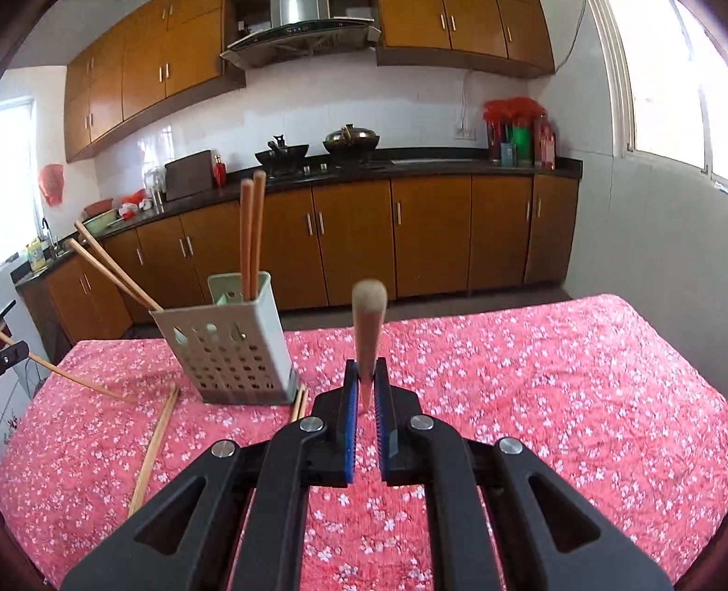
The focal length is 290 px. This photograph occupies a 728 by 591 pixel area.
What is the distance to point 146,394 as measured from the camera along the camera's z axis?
0.32 m

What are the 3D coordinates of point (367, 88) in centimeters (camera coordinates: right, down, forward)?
(2.4, -138.0, 155.3)

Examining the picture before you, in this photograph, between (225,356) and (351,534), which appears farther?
(225,356)

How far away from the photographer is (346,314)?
1669mm

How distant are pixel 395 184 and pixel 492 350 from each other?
115.1 centimetres

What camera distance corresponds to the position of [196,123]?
156.4 centimetres

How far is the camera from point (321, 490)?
0.713 ft

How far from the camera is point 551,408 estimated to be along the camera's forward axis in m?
0.26

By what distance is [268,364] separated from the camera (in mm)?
284

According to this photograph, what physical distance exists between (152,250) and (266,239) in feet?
2.61

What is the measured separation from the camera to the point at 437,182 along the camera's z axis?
52.48 inches

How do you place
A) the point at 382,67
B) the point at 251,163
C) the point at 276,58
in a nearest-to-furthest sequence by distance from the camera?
the point at 276,58 → the point at 382,67 → the point at 251,163

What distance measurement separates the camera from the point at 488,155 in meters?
1.72

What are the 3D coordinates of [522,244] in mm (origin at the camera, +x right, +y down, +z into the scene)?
(940, -305, 1499)

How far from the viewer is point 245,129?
1.63 m

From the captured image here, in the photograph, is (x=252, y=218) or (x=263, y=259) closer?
(x=252, y=218)

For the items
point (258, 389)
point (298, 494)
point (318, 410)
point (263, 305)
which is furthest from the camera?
point (258, 389)

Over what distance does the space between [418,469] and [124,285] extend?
0.30 meters

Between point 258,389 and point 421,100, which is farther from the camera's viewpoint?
point 421,100

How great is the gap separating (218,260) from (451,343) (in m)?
1.47

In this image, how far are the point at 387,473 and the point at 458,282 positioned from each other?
165.1cm

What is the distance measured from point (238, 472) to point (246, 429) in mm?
259

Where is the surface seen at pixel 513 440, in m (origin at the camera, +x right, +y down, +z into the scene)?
(0.044, 0.043, 0.069)
